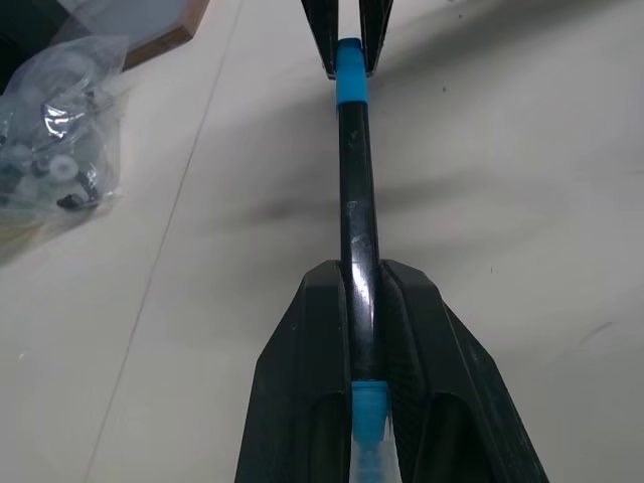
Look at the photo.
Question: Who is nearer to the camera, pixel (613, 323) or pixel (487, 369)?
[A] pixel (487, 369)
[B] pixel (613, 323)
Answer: [A] pixel (487, 369)

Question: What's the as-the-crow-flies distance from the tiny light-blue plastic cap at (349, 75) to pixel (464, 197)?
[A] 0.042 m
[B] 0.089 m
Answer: [B] 0.089 m

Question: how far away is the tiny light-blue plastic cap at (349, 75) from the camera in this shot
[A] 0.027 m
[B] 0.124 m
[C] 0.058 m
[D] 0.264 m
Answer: [B] 0.124 m

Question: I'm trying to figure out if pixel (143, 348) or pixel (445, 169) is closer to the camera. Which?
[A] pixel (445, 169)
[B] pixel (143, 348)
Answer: [A] pixel (445, 169)

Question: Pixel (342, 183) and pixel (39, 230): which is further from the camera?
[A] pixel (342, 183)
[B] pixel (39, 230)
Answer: [B] pixel (39, 230)

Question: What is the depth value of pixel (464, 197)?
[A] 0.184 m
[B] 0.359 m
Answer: [A] 0.184 m

